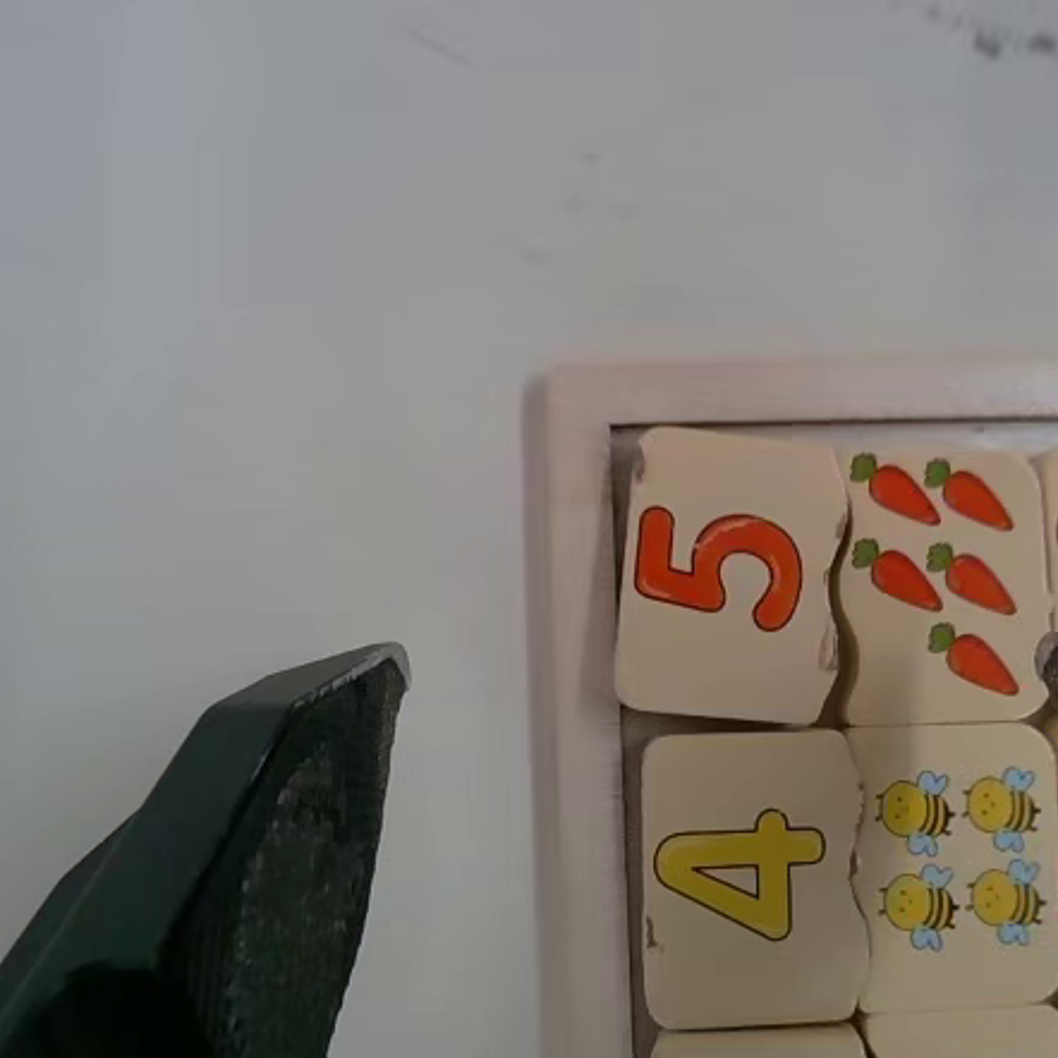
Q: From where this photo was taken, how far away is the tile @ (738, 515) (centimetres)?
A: 12.2 centimetres.
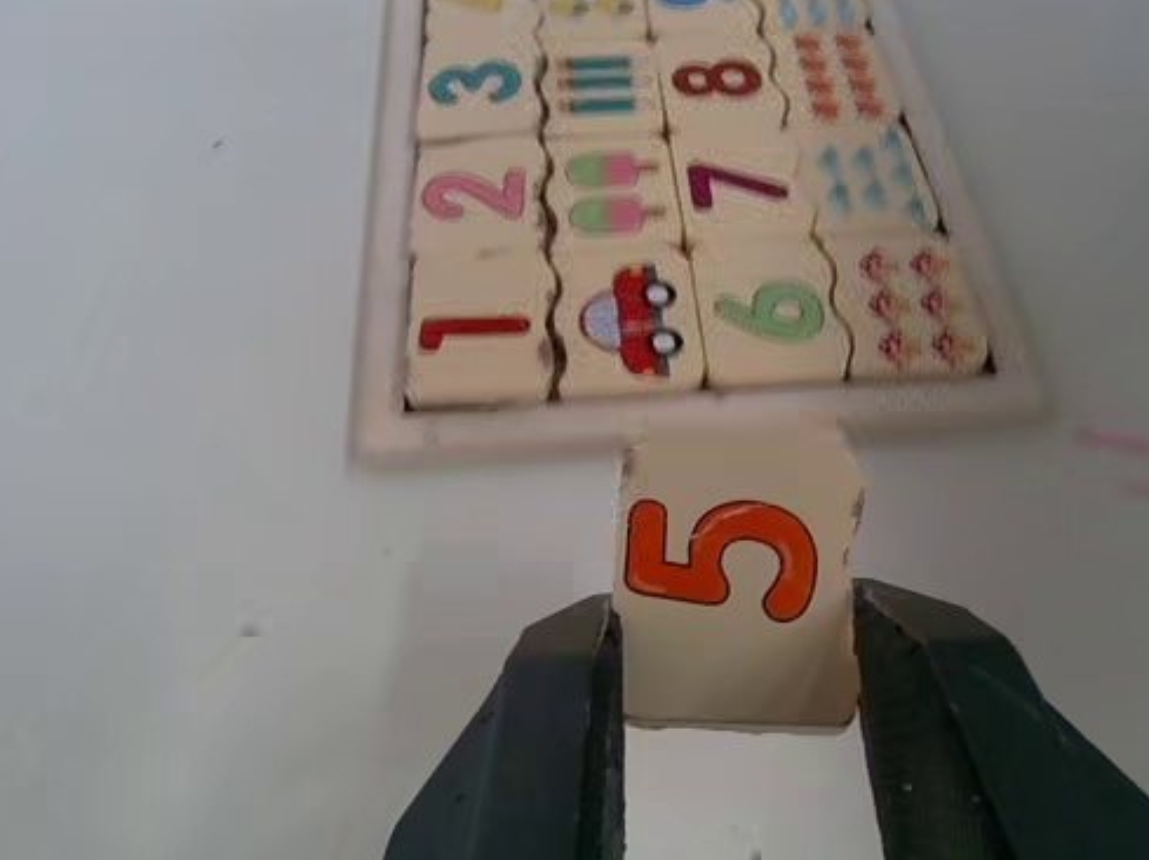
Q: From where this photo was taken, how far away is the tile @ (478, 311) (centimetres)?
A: 17.8 centimetres.
